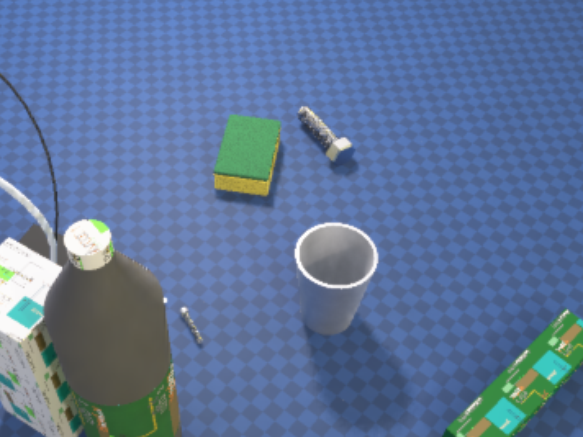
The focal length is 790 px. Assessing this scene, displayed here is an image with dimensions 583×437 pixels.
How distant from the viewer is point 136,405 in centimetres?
61.2

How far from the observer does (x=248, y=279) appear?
87.8 cm

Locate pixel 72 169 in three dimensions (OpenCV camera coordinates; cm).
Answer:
(-27.0, -6.0, 97.1)

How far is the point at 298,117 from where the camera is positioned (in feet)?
3.375

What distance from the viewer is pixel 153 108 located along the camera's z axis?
1047mm

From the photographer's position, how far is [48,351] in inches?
24.66

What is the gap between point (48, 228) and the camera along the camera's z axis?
0.730 metres

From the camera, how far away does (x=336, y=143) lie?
3.212ft

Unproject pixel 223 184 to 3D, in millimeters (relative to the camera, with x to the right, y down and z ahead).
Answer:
(-82, -41, 952)

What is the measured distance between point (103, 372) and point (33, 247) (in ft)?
1.039

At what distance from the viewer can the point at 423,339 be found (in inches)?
33.07
